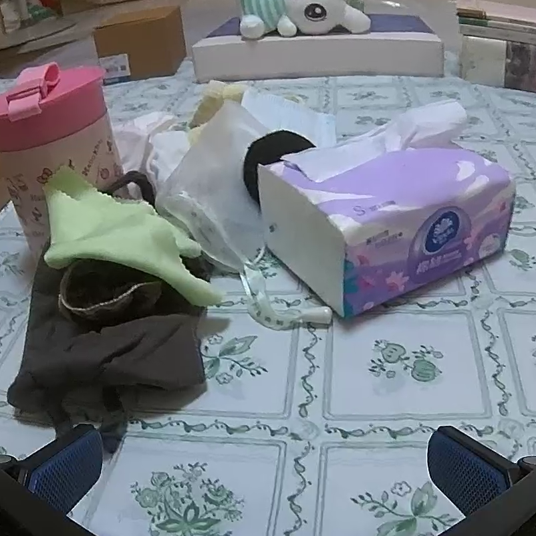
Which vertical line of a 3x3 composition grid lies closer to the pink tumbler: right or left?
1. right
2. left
2. left

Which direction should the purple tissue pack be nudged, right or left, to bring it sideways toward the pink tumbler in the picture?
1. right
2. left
2. left

